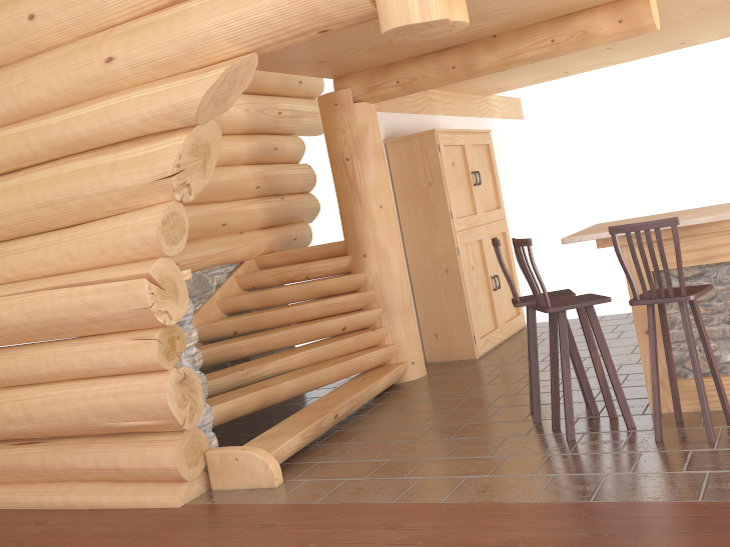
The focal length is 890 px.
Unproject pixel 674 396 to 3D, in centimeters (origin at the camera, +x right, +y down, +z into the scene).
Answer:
(193, 77, 575)

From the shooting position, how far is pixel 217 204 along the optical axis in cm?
870

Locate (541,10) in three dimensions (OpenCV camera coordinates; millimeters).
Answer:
(1433, -2145, 7234)

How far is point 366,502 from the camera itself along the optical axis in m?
5.27

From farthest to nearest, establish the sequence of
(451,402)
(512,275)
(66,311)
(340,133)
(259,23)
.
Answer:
(512,275) → (340,133) → (451,402) → (66,311) → (259,23)

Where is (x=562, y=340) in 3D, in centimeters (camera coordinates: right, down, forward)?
(126, 43, 582)

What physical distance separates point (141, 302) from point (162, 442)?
966 millimetres

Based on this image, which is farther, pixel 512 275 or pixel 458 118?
pixel 458 118

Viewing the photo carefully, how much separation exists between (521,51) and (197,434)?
4.33 meters

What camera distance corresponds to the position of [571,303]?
5.81 m

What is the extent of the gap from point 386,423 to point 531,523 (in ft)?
8.87

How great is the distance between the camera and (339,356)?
834 centimetres

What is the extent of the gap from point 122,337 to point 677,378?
3.72m

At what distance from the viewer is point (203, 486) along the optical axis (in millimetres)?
6057

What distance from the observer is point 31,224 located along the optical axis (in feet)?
20.6

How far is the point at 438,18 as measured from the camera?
465 centimetres

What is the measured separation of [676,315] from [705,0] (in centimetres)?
375

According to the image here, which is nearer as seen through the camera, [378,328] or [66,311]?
[66,311]

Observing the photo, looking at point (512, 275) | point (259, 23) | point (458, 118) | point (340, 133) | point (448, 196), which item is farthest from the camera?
point (458, 118)

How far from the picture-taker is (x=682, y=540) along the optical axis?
4025 millimetres

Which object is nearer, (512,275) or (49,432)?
(49,432)

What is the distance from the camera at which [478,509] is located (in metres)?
4.84

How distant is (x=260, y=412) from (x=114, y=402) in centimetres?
265
